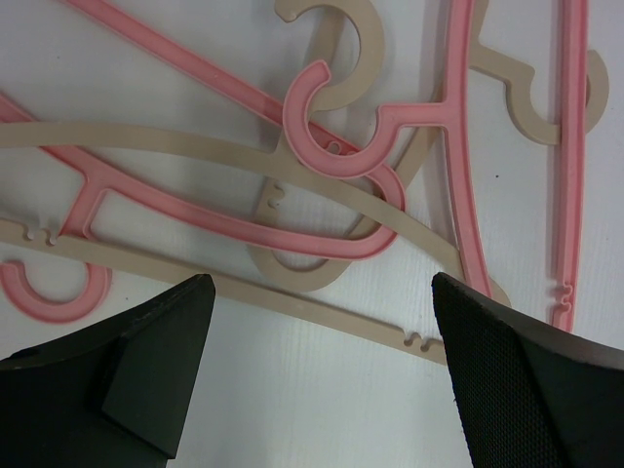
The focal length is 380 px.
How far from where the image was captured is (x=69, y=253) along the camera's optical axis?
0.277 meters

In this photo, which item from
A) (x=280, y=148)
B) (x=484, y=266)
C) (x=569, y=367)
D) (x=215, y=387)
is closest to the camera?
(x=569, y=367)

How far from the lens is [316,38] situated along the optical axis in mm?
272

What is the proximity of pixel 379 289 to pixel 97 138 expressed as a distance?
0.762ft

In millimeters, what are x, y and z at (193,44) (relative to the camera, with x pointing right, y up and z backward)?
(-88, 135, -268)

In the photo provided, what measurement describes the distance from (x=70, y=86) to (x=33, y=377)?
0.902 ft

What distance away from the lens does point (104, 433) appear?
0.079 metres

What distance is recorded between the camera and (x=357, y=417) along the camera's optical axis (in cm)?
31.4

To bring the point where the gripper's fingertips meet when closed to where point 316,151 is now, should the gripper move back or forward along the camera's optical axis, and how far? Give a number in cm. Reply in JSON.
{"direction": "forward", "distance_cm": 9.7}

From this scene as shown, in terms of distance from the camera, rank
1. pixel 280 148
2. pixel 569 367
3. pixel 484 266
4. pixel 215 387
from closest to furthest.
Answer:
pixel 569 367 < pixel 280 148 < pixel 484 266 < pixel 215 387

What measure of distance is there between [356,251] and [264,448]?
182mm

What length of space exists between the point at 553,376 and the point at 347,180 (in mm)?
223

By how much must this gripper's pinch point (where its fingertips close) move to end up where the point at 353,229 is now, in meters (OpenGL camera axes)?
(0.027, 0.023, -0.141)

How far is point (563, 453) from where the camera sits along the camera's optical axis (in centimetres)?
7.0

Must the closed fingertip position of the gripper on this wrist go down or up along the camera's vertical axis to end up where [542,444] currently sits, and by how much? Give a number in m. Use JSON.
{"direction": "down", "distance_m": 0.023}

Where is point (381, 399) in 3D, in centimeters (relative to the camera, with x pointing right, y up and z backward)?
(5.3, -13.6, -31.3)

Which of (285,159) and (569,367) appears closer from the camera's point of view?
(569,367)

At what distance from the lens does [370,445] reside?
31.8 cm

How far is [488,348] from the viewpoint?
0.332ft

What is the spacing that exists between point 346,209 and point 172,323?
0.196m

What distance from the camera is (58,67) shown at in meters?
0.264

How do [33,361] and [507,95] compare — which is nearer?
[33,361]

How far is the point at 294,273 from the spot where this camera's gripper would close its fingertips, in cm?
14.3

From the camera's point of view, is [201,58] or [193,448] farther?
[193,448]

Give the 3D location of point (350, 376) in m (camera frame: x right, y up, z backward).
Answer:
(0.027, -0.115, -0.308)

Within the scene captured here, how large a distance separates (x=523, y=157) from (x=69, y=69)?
0.340 m

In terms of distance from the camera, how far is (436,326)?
1.009 ft
